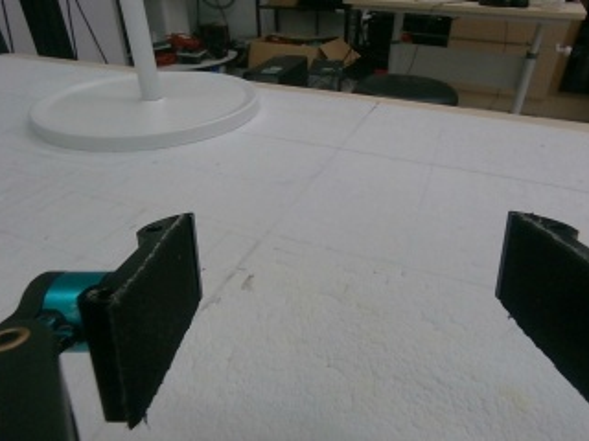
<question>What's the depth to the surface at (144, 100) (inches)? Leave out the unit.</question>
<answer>15.3</answer>
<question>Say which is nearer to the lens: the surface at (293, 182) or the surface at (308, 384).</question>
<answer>surface at (308, 384)</answer>
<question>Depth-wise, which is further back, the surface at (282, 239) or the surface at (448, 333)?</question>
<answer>surface at (282, 239)</answer>
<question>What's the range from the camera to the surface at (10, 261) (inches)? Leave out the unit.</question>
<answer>8.0</answer>
